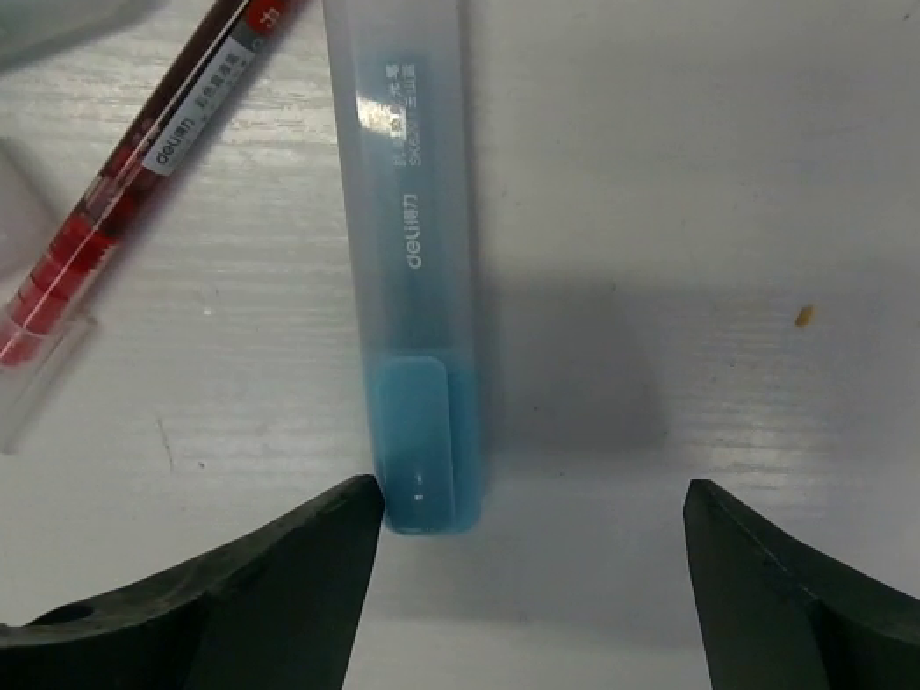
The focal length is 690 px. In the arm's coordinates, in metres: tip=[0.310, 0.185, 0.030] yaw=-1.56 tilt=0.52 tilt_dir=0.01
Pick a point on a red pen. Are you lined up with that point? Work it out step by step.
Red pen: pixel (35, 332)
Spot straight below the gripper: (532, 466)
Error right in the picture ~ -0.106 m
Error up in the picture ~ 0.034 m
Picture right, in the arm's axes = (cos(yaw), sin(yaw)) = (cos(-1.56), sin(-1.56)) = (0.011, -1.000)
Picture up, in the arm's axes = (-sin(yaw), cos(yaw)) = (1.000, 0.011)
Move = error right * picture right + error up * picture up = -0.106 * (0.011, -1.000) + 0.034 * (1.000, 0.011) = (0.033, 0.106) m
Target = tip + move = (0.310, 0.185) + (0.033, 0.106) = (0.343, 0.291) m
Length of the move = sqrt(0.033**2 + 0.106**2) = 0.111 m
Lined up (within 0.02 m)? 0.111 >= 0.02, so no
